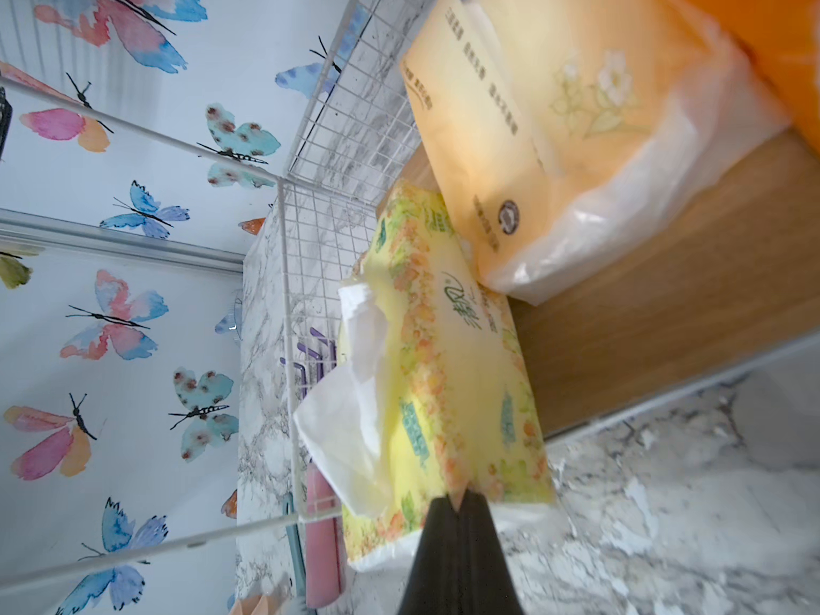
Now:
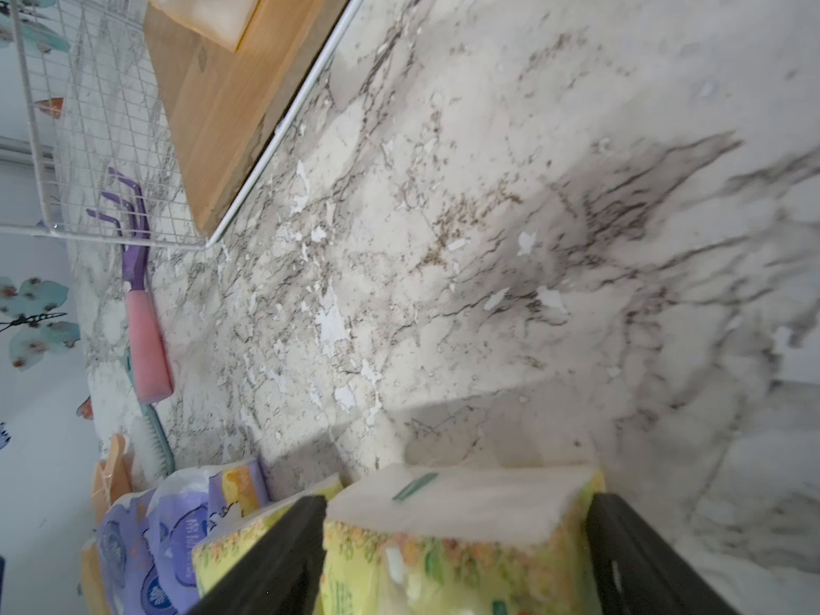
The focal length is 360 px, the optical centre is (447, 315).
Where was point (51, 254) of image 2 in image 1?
[226, 350]
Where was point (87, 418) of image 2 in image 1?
[229, 517]
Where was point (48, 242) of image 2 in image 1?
[227, 338]
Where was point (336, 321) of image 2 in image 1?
out of view
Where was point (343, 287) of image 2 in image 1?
out of view
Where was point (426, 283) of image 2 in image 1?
out of view
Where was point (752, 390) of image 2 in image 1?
out of view
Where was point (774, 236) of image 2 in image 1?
out of view
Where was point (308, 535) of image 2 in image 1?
on the gripper
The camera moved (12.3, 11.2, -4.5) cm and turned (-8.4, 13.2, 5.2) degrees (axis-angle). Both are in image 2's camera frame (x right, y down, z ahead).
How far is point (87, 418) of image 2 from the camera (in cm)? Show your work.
Match in image 1: (229, 517)
Lens distortion: small, but non-square pixels can throw off triangulation
Depth ≈ 59.6 cm
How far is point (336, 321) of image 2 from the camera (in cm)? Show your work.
Match in image 1: out of view, so can't triangulate
Depth ≈ 18.7 cm
